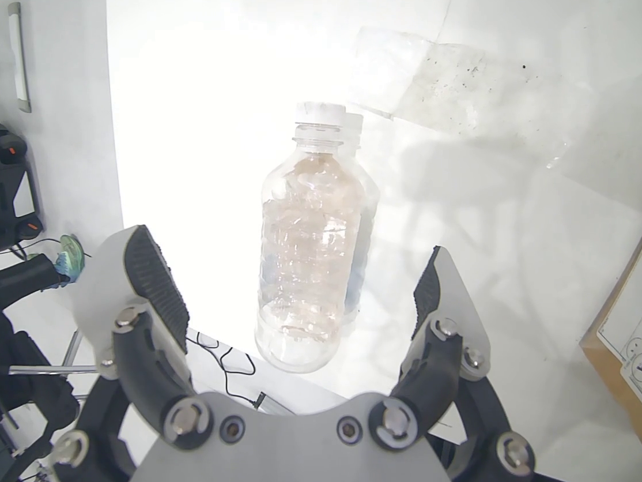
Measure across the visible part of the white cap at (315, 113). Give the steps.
True size ≈ 2.8 cm
Opposite edges: (295, 112), (345, 115)
Size in pixels = √((345 − 295)² + (115 − 112)²) = 50 px
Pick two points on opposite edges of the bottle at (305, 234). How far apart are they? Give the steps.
True size ≈ 17.2 cm
Opposite edges: (283, 369), (328, 103)
Size in pixels = √((328 − 283)² + (369 − 103)²) = 270 px
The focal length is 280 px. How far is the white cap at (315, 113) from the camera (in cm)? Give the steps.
Distance from the camera = focal length × true size / size in pixels = 280 × 2.8 / 50 = 15.7 cm
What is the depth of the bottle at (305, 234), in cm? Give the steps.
Distance from the camera = focal length × true size / size in pixels = 280 × 17.2 / 270 = 17.8 cm
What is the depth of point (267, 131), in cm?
21.1
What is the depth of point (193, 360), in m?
1.381
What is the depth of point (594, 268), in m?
0.156
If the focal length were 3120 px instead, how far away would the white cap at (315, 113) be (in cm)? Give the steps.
Distance from the camera = focal length × true size / size in pixels = 3120 × 2.8 / 50 = 174.7 cm
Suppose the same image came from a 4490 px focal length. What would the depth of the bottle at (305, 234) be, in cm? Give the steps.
Distance from the camera = focal length × true size / size in pixels = 4490 × 17.2 / 270 = 286.0 cm
